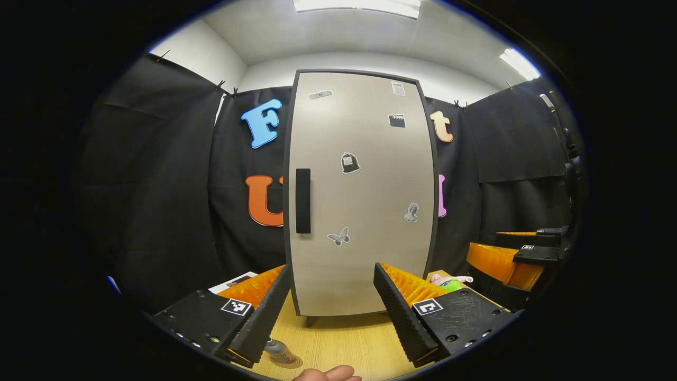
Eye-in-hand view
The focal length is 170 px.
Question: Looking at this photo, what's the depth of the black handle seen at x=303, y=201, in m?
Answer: 0.329 m

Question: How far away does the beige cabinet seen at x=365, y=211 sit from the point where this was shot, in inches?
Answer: 13.7 in

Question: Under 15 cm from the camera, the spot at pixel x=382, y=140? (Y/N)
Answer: N

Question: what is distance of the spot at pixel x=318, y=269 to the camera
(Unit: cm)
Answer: 34.0 cm

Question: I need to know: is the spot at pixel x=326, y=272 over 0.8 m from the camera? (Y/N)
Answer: N

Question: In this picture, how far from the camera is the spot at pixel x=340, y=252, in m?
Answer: 0.343 m

